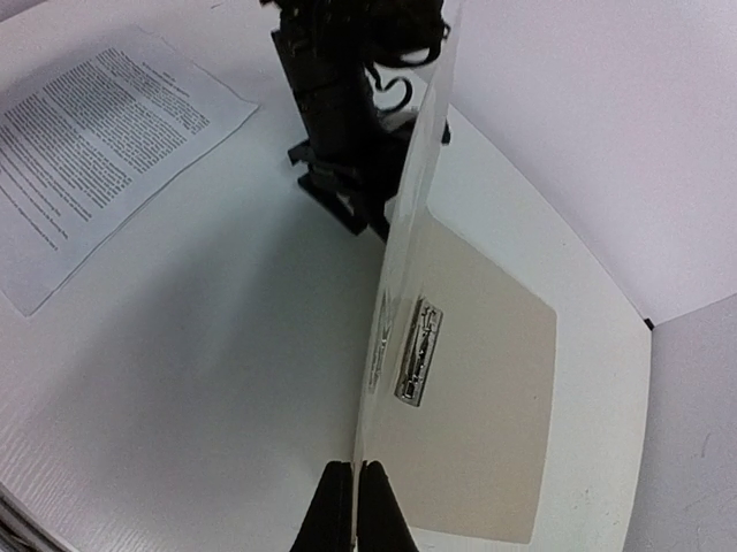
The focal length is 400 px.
Estimate how far from the lens the spot at pixel (x=153, y=312) is. 10.5 in
Of the spot at pixel (x=332, y=535) and the spot at pixel (x=477, y=357), which one is farther from the camera? The spot at pixel (x=477, y=357)
Find the depth of the metal clip near (x=418, y=351). Answer 'missing' if you can't see it. 14.5 in
Does the photo show a flat cover? (Y/N) Y
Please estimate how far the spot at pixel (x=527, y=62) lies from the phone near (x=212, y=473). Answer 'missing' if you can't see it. missing
At which pixel can you see the tabletop, and how far away, in inches? Answer 'missing' if you can't see it. (x=230, y=345), 11.3 in
